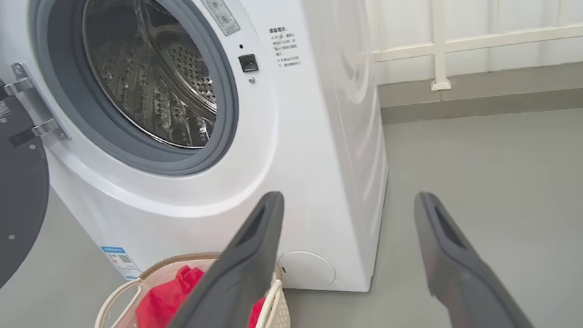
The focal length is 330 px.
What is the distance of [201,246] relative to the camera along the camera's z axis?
673mm

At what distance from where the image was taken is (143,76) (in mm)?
877

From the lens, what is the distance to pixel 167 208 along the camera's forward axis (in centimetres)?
65.8

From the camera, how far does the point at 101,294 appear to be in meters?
0.878

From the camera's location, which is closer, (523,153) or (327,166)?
(327,166)

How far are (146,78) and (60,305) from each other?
0.607m

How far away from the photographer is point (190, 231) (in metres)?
0.659

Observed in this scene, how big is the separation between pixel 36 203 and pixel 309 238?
469mm

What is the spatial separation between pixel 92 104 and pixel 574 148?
116.3 centimetres

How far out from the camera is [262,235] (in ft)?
0.296

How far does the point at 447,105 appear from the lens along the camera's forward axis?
115.3cm

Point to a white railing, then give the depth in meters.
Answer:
[549,33], 1.036 meters

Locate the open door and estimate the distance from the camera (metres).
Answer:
(9,202), 0.583 metres

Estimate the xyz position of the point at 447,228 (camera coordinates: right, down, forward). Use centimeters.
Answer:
(4.3, 1.8, 8.6)

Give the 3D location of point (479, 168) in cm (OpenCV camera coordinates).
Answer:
(52.8, 1.1, 87.5)

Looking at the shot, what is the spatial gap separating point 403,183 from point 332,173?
499 mm

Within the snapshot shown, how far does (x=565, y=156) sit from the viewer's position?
81.2 centimetres

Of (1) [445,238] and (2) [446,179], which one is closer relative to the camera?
(1) [445,238]

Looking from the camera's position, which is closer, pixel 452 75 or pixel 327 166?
pixel 327 166
